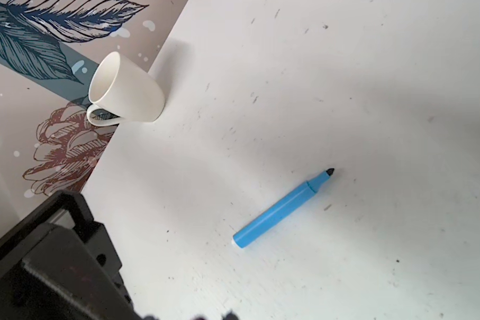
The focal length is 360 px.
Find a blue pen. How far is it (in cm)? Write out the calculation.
Pixel: (281, 210)
Endpoints: (236, 243), (334, 169)
Size in the image = √((334 - 236)² + (243 - 169)²) = 123 px
Real size ≈ 11.7 cm
Distance from the camera = focal length × real size / size in the image = 360 × 11.7 / 123 = 34.2 cm
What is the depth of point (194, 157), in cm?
48.0
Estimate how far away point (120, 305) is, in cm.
12.2
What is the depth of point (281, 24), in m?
0.46
